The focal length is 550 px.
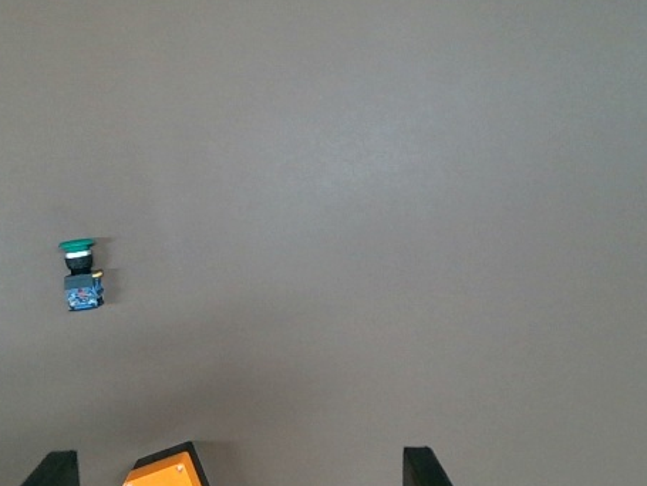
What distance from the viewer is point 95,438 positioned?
24.48 inches

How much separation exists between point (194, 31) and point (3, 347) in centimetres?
42.6

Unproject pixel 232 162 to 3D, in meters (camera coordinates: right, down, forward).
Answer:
(-0.104, -0.091, 0.624)

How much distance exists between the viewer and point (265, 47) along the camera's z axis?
2.039 ft

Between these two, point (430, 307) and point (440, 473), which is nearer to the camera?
point (440, 473)

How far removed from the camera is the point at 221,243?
627mm

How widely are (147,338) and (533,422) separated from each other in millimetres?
466

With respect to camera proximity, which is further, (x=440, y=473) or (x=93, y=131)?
(x=93, y=131)

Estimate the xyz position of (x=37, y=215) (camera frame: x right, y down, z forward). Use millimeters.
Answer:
(-328, -32, 606)

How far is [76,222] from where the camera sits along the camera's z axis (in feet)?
2.003

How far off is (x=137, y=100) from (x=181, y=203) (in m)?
0.127

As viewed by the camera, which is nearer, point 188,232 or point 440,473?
point 440,473

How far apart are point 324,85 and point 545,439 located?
489 millimetres

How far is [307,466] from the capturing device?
0.646 meters

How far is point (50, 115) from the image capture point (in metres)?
0.603

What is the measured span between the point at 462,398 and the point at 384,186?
26.5 centimetres

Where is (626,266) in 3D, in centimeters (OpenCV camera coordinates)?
(35.1, 2.8, 66.7)

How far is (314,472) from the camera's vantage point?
25.46 inches

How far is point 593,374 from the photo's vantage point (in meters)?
0.669

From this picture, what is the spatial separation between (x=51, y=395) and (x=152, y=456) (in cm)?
13.9

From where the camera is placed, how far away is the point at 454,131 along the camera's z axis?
644 millimetres
